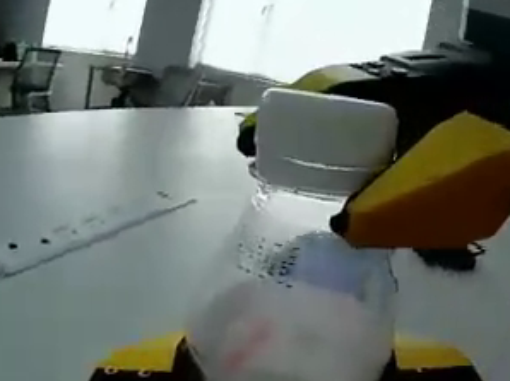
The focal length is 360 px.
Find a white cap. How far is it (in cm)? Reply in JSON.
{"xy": [322, 142], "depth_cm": 7.7}
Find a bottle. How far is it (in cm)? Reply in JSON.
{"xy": [293, 318], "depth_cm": 7.9}
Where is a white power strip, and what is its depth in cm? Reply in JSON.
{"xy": [23, 253], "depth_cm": 25.1}
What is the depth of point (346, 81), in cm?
11.3
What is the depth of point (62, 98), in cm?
296.1
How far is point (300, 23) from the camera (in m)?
2.518
